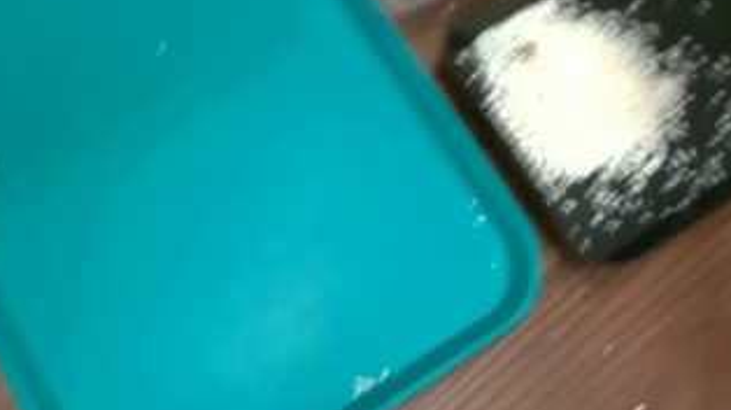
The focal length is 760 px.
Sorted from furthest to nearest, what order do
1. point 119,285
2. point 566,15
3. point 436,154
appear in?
point 566,15, point 436,154, point 119,285

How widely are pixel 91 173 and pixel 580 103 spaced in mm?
318

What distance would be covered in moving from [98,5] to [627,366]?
0.41m

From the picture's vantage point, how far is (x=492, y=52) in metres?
0.51

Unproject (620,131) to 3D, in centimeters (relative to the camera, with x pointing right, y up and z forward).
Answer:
(16.8, 4.9, 50.4)

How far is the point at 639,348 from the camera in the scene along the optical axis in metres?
0.47

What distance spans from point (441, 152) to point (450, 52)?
65mm

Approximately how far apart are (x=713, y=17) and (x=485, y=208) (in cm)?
22.5

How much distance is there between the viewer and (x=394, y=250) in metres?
0.47

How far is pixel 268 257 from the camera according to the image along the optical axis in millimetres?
456

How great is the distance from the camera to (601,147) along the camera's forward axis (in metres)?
0.50

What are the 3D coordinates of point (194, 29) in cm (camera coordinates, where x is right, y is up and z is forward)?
(-11.2, 11.5, 49.2)

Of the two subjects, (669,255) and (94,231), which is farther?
(669,255)

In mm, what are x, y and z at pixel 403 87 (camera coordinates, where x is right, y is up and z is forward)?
(25, 77, 496)

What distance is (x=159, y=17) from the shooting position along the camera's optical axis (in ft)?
1.61

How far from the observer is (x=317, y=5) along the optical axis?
507mm

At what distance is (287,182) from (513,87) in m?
0.16

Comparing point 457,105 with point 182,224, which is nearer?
point 182,224

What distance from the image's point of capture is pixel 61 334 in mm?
431

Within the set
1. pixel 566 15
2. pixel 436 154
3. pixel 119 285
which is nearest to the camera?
pixel 119 285

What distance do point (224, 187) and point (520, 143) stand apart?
192 millimetres

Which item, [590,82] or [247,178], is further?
[590,82]

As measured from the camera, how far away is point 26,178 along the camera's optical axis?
0.45 m
